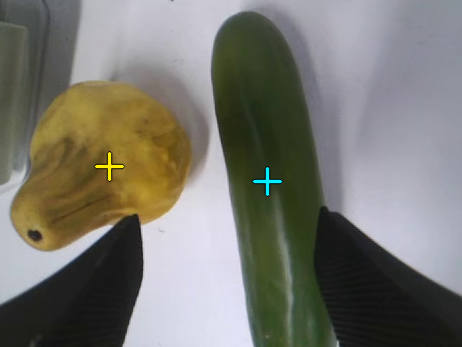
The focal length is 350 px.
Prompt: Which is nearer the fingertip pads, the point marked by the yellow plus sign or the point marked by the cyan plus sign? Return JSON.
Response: {"estimate": "point marked by the cyan plus sign"}

